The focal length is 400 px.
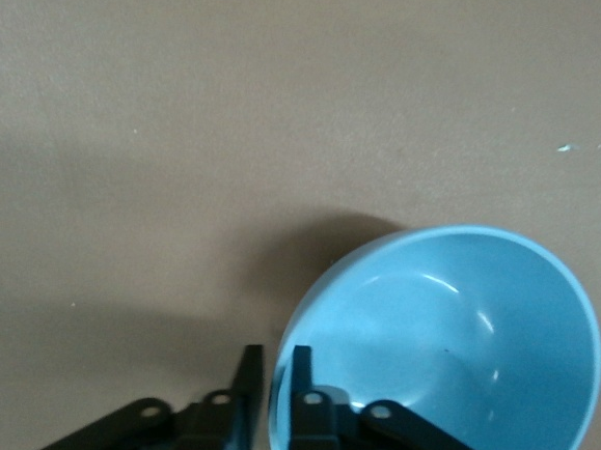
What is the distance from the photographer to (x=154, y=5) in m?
0.159

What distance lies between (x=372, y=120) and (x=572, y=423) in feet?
0.488

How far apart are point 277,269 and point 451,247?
3.00 inches

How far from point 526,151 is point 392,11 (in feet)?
0.303

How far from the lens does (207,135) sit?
169 mm

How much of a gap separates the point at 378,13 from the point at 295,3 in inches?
1.43

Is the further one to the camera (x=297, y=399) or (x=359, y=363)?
(x=359, y=363)

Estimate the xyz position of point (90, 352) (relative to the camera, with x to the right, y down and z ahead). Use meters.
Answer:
(-0.091, 0.055, 0.173)

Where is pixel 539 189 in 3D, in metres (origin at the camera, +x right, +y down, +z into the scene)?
(0.119, -0.018, 0.199)

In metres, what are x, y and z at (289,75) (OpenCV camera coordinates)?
(-0.005, -0.064, 0.172)

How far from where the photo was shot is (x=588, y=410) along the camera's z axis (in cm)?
15.4

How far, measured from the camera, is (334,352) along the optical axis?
180mm

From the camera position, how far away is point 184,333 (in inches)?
7.05

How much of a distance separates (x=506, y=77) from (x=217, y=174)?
0.140m

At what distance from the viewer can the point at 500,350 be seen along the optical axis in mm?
180

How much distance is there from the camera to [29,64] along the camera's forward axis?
0.507 ft

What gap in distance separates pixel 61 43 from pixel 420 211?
165mm

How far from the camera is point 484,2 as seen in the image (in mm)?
181

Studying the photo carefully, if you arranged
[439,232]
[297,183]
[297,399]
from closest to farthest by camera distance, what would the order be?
[297,399] < [439,232] < [297,183]

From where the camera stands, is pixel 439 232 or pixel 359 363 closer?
pixel 439 232

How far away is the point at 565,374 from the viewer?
163 mm

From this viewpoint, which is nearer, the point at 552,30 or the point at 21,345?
the point at 21,345

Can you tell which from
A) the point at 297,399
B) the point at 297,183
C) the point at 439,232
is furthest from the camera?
the point at 297,183
